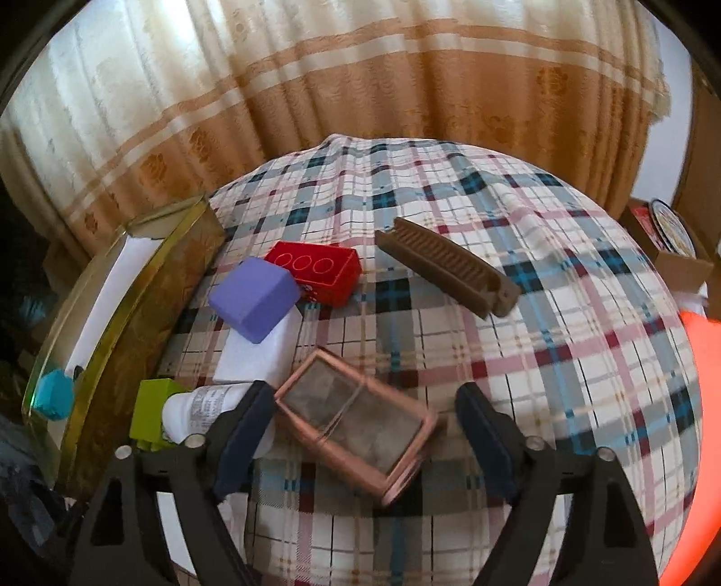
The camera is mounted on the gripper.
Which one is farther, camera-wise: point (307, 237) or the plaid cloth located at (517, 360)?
Point (307, 237).

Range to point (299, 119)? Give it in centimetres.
42.3 cm.

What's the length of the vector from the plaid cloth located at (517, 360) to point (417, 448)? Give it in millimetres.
70 mm.

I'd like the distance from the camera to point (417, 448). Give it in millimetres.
86 mm.

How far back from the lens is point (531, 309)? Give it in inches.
5.3 in.

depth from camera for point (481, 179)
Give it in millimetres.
205 mm.

